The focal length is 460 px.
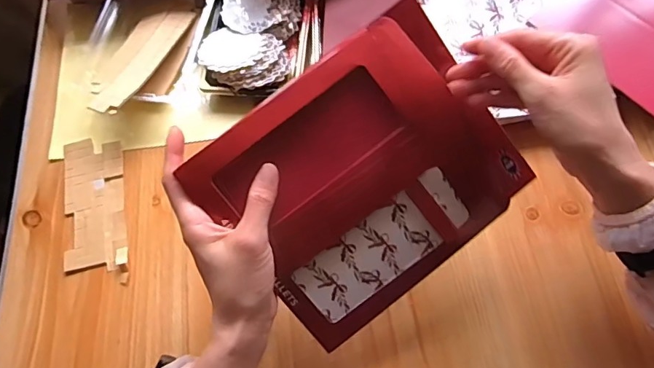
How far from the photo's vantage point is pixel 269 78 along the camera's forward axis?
0.507 meters

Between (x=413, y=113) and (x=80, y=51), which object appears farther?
(x=80, y=51)

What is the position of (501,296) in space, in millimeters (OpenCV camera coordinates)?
(161, 104, 421)

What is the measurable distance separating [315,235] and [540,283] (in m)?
0.218

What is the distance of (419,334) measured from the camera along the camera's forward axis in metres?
0.417

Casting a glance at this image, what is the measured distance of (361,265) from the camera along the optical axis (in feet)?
1.243

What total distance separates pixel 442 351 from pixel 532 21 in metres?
0.361

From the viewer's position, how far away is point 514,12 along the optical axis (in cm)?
50.7

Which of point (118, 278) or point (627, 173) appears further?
point (118, 278)

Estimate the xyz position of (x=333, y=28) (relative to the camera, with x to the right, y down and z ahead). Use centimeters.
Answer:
(0.8, -18.0, 53.1)

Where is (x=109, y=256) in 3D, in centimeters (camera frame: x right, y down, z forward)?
(-21.5, 7.2, 47.2)

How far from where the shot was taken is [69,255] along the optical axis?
0.477 meters

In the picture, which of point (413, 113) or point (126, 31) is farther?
point (126, 31)

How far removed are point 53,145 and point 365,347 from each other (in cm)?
40.4

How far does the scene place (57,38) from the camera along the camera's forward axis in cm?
58.5

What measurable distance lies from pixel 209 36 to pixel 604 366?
515 mm

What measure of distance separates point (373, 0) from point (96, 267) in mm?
411

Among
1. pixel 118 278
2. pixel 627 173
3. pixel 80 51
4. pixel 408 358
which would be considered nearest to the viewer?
pixel 627 173

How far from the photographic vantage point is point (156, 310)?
450mm

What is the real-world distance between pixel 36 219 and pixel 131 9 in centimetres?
26.7

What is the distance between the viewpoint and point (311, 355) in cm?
42.1

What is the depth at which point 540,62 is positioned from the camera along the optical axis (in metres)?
0.330

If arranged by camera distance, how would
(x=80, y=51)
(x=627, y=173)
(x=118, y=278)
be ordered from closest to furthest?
(x=627, y=173) → (x=118, y=278) → (x=80, y=51)
